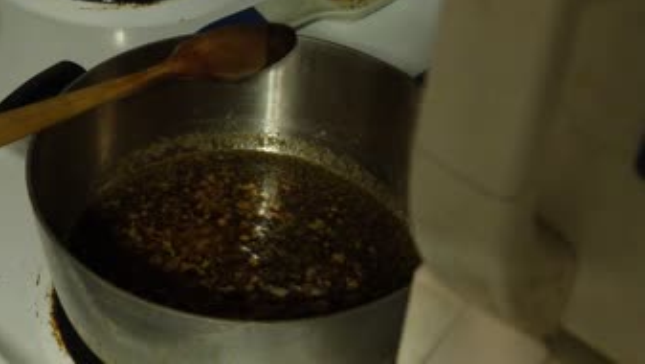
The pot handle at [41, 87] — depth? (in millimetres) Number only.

1170

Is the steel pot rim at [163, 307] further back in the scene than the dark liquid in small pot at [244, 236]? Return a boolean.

False

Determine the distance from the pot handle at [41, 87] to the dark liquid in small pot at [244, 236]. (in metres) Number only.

0.172

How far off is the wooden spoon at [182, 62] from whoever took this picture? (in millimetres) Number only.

1166

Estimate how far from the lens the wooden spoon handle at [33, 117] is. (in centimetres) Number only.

109.0

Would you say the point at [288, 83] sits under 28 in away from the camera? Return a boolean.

False

